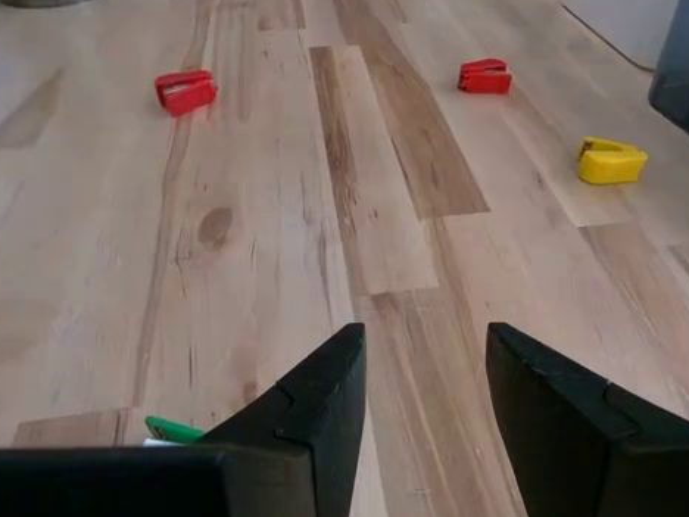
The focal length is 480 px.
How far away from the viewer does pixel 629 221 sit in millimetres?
261

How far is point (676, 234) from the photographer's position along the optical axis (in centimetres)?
25.3

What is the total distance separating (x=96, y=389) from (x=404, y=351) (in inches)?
4.98

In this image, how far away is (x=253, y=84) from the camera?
37.5 cm

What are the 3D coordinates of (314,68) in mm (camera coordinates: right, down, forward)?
(-24, -155, 393)

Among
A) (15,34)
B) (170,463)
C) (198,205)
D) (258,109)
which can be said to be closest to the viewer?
(170,463)

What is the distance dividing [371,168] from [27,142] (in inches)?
8.73

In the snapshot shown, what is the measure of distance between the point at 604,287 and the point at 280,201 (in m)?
0.181

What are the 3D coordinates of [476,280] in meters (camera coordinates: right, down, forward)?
(0.066, 0.011, 0.234)

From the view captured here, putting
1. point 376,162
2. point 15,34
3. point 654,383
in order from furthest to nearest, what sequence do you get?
point 15,34
point 376,162
point 654,383

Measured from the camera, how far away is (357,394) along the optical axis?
0.290 feet

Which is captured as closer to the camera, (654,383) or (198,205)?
(654,383)

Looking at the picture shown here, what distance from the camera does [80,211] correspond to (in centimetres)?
27.7

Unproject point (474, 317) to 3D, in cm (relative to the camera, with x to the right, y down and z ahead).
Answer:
(6.1, 2.8, 21.9)

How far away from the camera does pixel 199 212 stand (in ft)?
0.898

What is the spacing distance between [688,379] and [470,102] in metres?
0.242

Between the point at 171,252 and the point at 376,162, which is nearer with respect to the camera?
the point at 171,252

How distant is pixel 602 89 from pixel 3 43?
0.499 metres

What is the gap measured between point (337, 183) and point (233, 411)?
0.149 metres

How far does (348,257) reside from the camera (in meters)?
0.248

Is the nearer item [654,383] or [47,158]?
[654,383]

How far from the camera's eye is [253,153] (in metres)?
0.312

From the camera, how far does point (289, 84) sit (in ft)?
1.231
